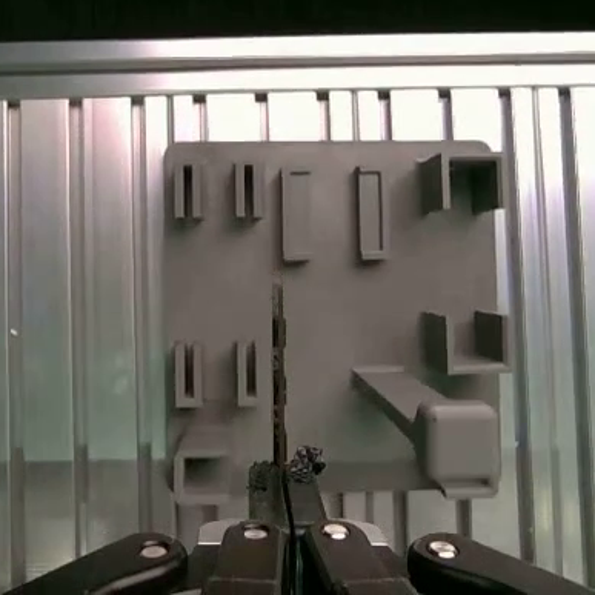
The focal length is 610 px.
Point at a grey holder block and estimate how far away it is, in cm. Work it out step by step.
Pixel: (478, 349)
Endpoints: (423, 344), (506, 342)
Span in pixels = √((506 - 423)² + (344 - 342)²) = 83 px
Real span ≈ 4.7 cm
Distance = focal length × real span / span in pixels = 610 × 4.7 / 83 = 34.5 cm
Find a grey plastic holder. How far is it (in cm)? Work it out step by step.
Pixel: (372, 232)
Endpoints: (332, 143), (341, 490)
Span in pixels = √((341 - 332)² + (490 - 143)²) = 347 px
Real span ≈ 21.6 cm
Distance = focal length × real span / span in pixels = 610 × 21.6 / 347 = 38.0 cm
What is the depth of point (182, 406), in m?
0.351
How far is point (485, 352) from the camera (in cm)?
36.3
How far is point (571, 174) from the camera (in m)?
0.394
